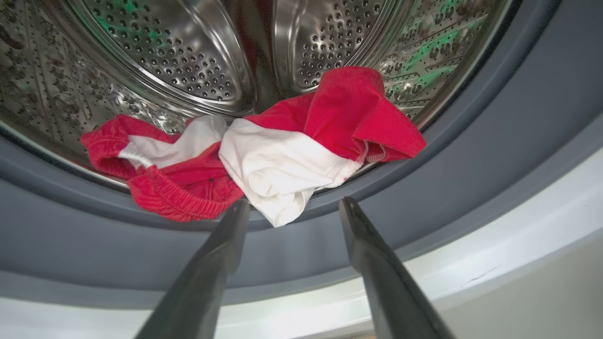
Query: closer one? pixel x=161, y=199 / pixel x=52, y=280
[A] pixel x=52, y=280
[B] pixel x=161, y=199
Result: [A]
Query: Tell me the distance from the viewpoint to pixel x=491, y=289.
[A] 7.9 cm
[B] 26.3 cm
[C] 17.6 cm
[D] 11.8 cm
Result: [C]
Query: For this image, determine the depth of pixel x=256, y=266.
[A] 51.1 cm
[B] 18.3 cm
[C] 30.6 cm
Result: [B]
Query: camera to pixel x=100, y=238 distance pls
[A] 65.0 cm
[B] 136.9 cm
[C] 14.6 cm
[D] 30.8 cm
Result: [C]
